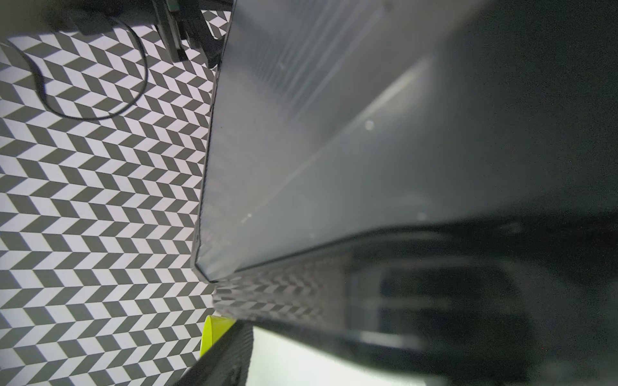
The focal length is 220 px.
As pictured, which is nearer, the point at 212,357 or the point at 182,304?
the point at 212,357

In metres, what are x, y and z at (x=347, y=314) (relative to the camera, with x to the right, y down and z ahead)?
(0.011, 0.037, 0.075)

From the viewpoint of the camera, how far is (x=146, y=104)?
440mm

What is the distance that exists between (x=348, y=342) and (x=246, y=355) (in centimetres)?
4.7

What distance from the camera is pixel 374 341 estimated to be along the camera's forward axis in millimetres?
66

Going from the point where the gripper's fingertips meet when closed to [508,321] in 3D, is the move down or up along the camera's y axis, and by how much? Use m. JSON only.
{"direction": "up", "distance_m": 0.025}

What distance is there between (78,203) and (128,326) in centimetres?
21.8

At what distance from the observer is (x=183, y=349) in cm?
42.7

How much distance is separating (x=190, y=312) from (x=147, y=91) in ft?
1.42

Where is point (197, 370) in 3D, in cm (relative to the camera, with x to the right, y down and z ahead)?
(-3.7, 5.0, 6.7)

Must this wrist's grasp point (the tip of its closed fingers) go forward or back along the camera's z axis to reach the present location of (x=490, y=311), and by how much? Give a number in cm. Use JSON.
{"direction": "back", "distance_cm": 4.4}

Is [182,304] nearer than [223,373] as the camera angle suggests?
No

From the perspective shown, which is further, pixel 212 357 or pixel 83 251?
pixel 83 251

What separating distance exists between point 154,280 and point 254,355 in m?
0.29

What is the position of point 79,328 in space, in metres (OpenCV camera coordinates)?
(-0.386, 0.199, 0.354)

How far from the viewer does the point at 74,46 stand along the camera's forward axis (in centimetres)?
39.4

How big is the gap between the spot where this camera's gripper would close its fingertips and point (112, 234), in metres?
0.47

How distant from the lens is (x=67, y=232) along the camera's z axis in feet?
1.16

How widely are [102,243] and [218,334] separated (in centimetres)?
25.5

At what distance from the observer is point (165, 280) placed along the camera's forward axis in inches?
16.57

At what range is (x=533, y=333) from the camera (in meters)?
0.04

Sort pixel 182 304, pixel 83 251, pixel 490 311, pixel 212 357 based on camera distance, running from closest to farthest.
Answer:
1. pixel 490 311
2. pixel 212 357
3. pixel 83 251
4. pixel 182 304

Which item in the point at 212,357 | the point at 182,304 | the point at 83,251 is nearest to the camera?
the point at 212,357

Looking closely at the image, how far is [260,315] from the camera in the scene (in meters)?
0.10

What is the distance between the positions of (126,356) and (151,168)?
321 millimetres

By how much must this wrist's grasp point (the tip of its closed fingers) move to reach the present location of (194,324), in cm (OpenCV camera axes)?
(-25.0, 18.8, 34.5)

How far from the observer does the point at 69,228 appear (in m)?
0.36
